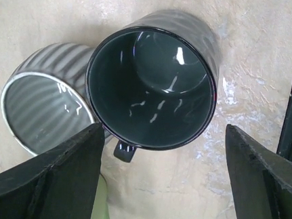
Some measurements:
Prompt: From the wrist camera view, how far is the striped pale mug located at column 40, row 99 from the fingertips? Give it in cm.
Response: 17.8

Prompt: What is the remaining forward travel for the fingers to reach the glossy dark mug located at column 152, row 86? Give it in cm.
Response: 10.1

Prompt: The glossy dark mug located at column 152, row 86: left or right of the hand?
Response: left

